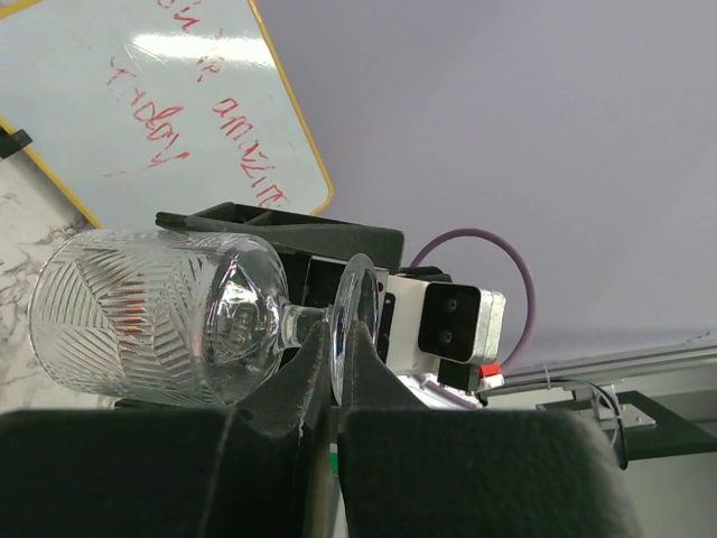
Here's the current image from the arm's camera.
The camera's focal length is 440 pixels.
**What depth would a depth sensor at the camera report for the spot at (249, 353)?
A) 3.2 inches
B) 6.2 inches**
B

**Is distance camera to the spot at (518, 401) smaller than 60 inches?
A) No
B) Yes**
B

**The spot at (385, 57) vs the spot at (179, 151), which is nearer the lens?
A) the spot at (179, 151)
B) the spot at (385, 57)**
A

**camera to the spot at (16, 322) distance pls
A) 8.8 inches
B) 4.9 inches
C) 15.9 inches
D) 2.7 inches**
C

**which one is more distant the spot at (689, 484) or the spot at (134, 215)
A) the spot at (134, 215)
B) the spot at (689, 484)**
B

